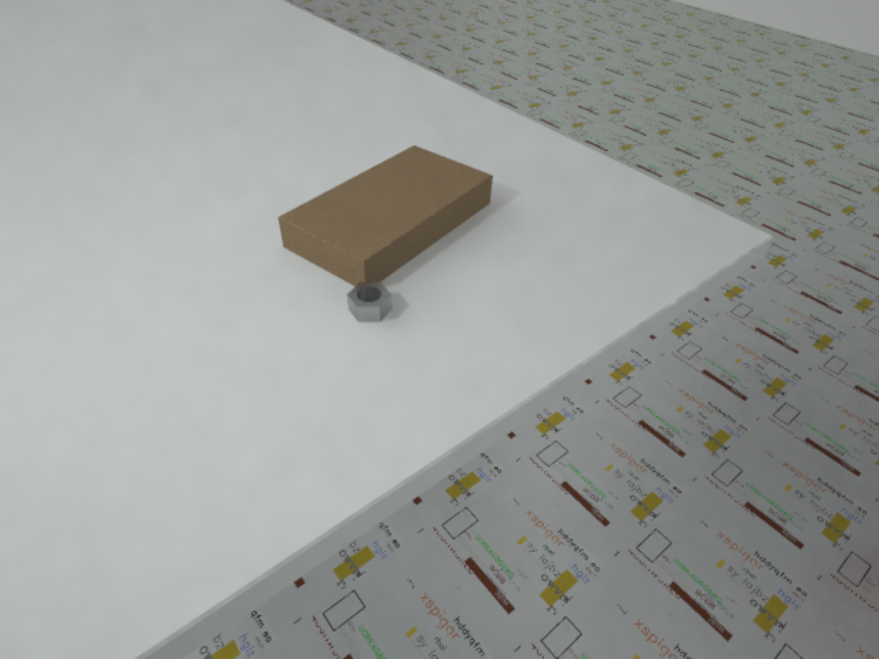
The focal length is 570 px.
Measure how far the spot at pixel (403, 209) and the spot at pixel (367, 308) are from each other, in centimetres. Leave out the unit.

13

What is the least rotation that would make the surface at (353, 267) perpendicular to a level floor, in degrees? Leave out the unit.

0

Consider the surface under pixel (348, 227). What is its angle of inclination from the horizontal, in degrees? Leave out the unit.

0

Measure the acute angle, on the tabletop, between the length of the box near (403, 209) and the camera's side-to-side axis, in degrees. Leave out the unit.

53

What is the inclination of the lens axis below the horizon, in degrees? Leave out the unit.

43

